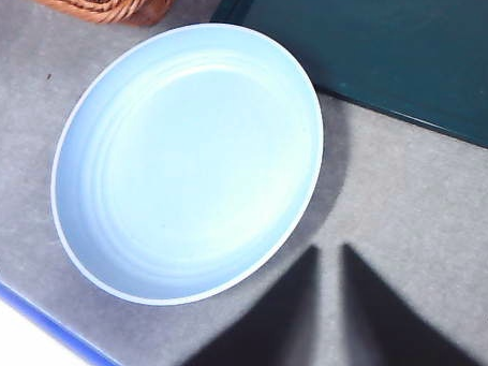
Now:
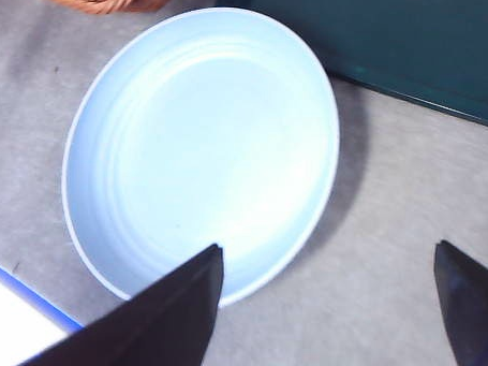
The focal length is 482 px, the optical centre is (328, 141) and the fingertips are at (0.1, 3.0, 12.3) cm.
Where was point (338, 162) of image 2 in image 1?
[320, 169]
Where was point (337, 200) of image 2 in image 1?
[318, 203]
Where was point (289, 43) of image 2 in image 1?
[279, 59]
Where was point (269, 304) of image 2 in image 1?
[250, 299]
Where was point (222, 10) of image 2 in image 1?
[217, 26]
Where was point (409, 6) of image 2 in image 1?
[389, 31]
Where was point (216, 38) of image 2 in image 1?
[209, 51]
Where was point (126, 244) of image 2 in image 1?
[110, 242]
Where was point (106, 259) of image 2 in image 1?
[91, 255]
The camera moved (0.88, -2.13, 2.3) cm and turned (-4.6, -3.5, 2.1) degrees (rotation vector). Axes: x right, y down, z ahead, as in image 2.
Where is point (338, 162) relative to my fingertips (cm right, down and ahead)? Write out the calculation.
Match in image 1: (320, 169)
Lens distortion: small
Without the rotation = (320, 169) rotated by (4.6, 3.5, -2.1) degrees = (350, 130)
Shift in y = 130 - 162 = -32 px
Pixels from centre = 130 - 141 = -11 px
Depth = (focal length * move down - pixels from centre * move ahead) / shift = (482 * (-2.13) - (-11) * 2.3) / (-32) = (-1026.66 - (-25.3)) / (-32) = -1001.36 / (-32) = 31.3 cm
Right of the camera = (x - centre x) * depth / focal length = (338 - 328) * 31.3 / 482 = 0.6 cm
Down from the camera = (y - centre y) * depth / focal length = (162 - 141) * 31.3 / 482 = 1.4 cm
From the fingertips = (right, down, depth) - fingertips = (0.6, 1.4, 31.3) - (0.1, 3.0, 12.3) = (0.5, -1.6, 19.0) cm
Between the fingers? no
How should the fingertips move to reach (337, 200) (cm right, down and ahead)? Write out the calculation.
Match in image 1: (318, 203)
Lens distortion: small
Without the rotation = (318, 203) rotated by (4.6, 3.5, -2.1) degrees = (349, 164)
Shift in y = 164 - 200 = -36 px
Pixels from centre = 164 - 141 = 23 px
Depth = (focal length * move down - pixels from centre * move ahead) / shift = (482 * (-2.13) - 23 * 2.3) / (-36) = (-1026.66 - 52.9) / (-36) = -1079.56 / (-36) = 30.0 cm
Right of the camera = (x - centre x) * depth / focal length = (337 - 328) * 30.0 / 482 = 0.6 cm
Down from the camera = (y - centre y) * depth / focal length = (200 - 141) * 30.0 / 482 = 3.7 cm
From the fingertips = (right, down, depth) - fingertips = (0.6, 3.7, 30.0) - (0.1, 3.0, 12.3) = (0.5, 0.7, 17.7) cm
Between the fingers? no
